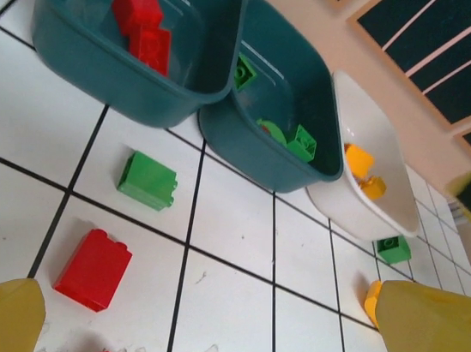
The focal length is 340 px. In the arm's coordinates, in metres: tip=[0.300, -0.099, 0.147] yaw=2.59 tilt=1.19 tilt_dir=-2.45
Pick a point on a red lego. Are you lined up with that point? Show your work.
Red lego: at (89, 278)
Going straight down, the gripper lands at: (48, 349)
Gap right in the image ≈ 0.009 m
Gap up in the image ≈ 0.036 m
Image right, in the arm's axes = (cos(yaw), sin(yaw)) = (cos(2.59), sin(2.59)) = (-0.852, 0.524)
Image up, in the arm's axes = (-sin(yaw), cos(yaw)) = (-0.524, -0.852)
Move = gap right * image right + gap up * image up = 0.009 * (-0.852, 0.524) + 0.036 * (-0.524, -0.852) = (-0.027, -0.026) m
Goal = tip + move = (0.300, -0.099) + (-0.027, -0.026) = (0.273, -0.125) m
Length of the move = sqrt((-0.027)^2 + (-0.026)^2) = 0.037 m
Lined up (within 0.02 m)? 0.037 >= 0.02, so no
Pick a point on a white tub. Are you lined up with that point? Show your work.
White tub: at (384, 217)
Going straight down, the gripper lands at: (48, 349)
Gap right in the image ≈ 0.308 m
Gap up in the image ≈ 0.152 m
Image right, in the arm's axes = (cos(yaw), sin(yaw)) = (cos(2.59), sin(2.59)) = (-0.852, 0.524)
Image up, in the arm's axes = (-sin(yaw), cos(yaw)) = (-0.524, -0.852)
Move = gap right * image right + gap up * image up = 0.308 * (-0.852, 0.524) + 0.152 * (-0.524, -0.852) = (-0.342, 0.032) m
Goal = tip + move = (0.300, -0.099) + (-0.342, 0.032) = (-0.042, -0.067) m
Length of the move = sqrt((-0.342)^2 + 0.032^2) = 0.343 m
Lined up (within 0.02 m)? 0.343 >= 0.02, so no
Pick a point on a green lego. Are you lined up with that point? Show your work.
Green lego: at (147, 180)
Going straight down, the gripper lands at: (48, 349)
Gap right in the image ≈ 0.036 m
Gap up in the image ≈ 0.116 m
Image right, in the arm's axes = (cos(yaw), sin(yaw)) = (cos(2.59), sin(2.59)) = (-0.852, 0.524)
Image up, in the arm's axes = (-sin(yaw), cos(yaw)) = (-0.524, -0.852)
Move = gap right * image right + gap up * image up = 0.036 * (-0.852, 0.524) + 0.116 * (-0.524, -0.852) = (-0.091, -0.080) m
Goal = tip + move = (0.300, -0.099) + (-0.091, -0.080) = (0.209, -0.179) m
Length of the move = sqrt((-0.091)^2 + (-0.080)^2) = 0.121 m
Lined up (within 0.02 m)? 0.121 >= 0.02, so no
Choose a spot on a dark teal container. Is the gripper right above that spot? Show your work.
Dark teal container: at (80, 42)
Going straight down, the gripper lands at: (48, 349)
Gap right in the image ≈ -0.044 m (as if seen from straight overhead; perspective puts the point's pixel right of the landing spot)
Gap up in the image ≈ 0.174 m
Image right, in the arm's axes = (cos(yaw), sin(yaw)) = (cos(2.59), sin(2.59)) = (-0.852, 0.524)
Image up, in the arm's axes = (-sin(yaw), cos(yaw)) = (-0.524, -0.852)
Move = gap right * image right + gap up * image up = -0.044 * (-0.852, 0.524) + 0.174 * (-0.524, -0.852) = (-0.054, -0.171) m
Goal = tip + move = (0.300, -0.099) + (-0.054, -0.171) = (0.246, -0.270) m
Length of the move = sqrt((-0.054)^2 + (-0.171)^2) = 0.179 m
Lined up (within 0.02 m)? 0.179 >= 0.02, so no
